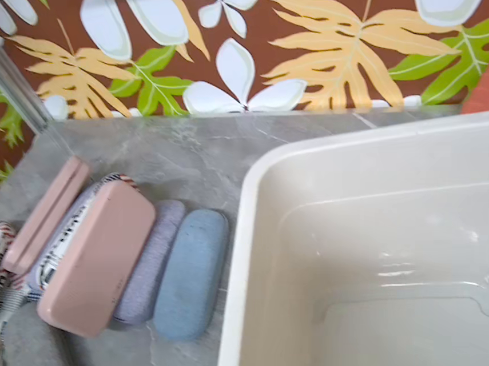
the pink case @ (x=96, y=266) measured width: 7.2 cm
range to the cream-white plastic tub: 37.0 cm
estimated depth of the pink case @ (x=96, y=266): 42.0 cm
